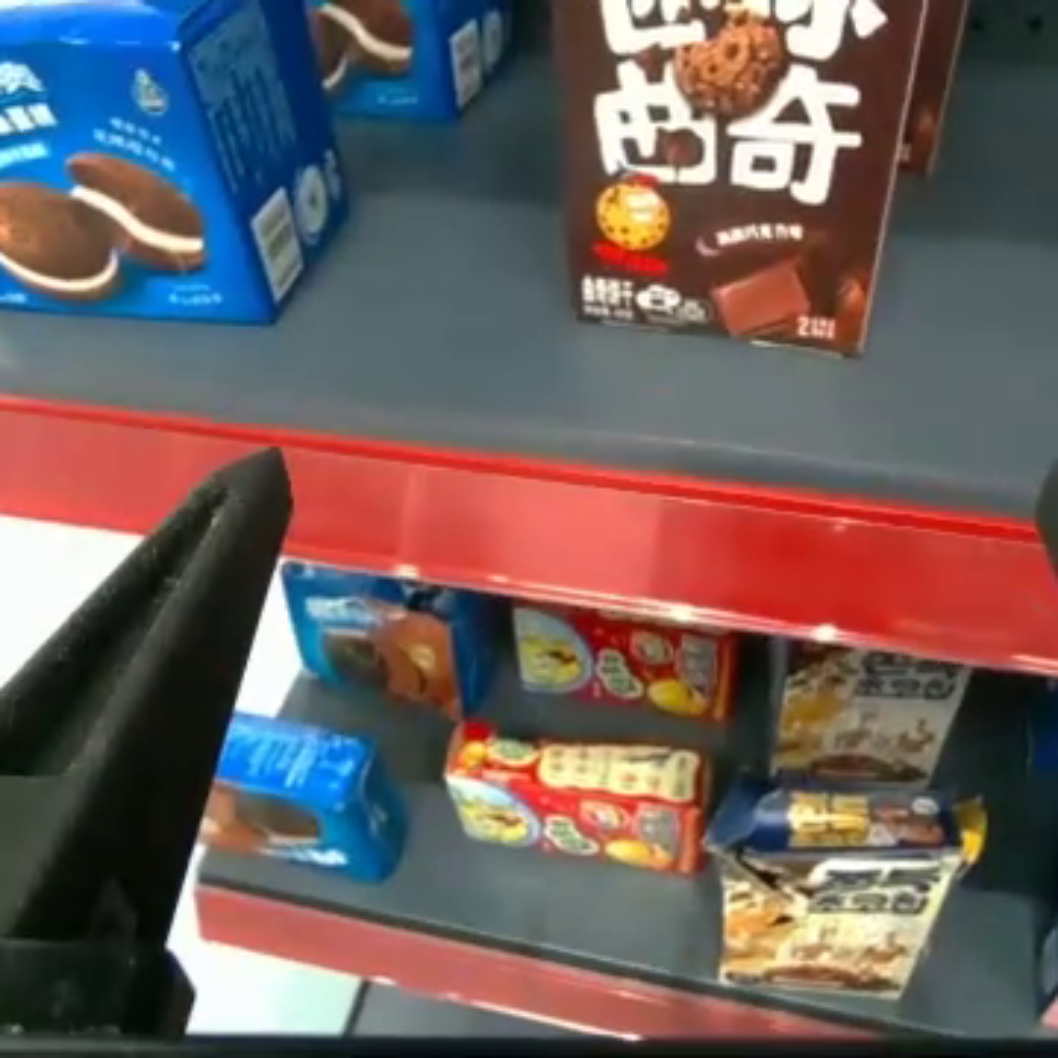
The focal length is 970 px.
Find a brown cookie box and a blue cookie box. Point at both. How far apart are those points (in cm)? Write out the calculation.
Brown cookie box: at (736, 107), depth ≈ 24.5 cm
Blue cookie box: at (160, 83), depth ≈ 24.9 cm
Difference across the image ≈ 15.0 cm
Depth difference = 24.9 - 24.5 = 0.4 cm
Distance = sqrt(difference across the image^2 + depth difference^2) = sqrt(15.0^2 + 0.4^2) = 15.0 cm
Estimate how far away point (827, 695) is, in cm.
53.4
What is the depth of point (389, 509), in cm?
27.5
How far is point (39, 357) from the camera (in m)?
0.292
